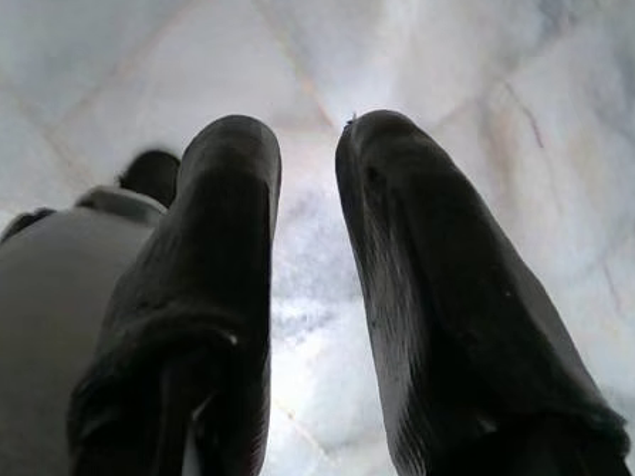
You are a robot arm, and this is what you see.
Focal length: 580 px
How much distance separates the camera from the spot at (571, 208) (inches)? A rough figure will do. 29
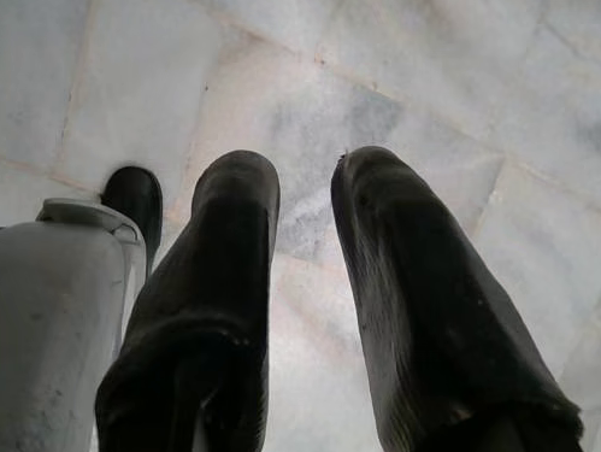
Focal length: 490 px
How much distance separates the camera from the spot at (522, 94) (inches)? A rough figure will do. 28
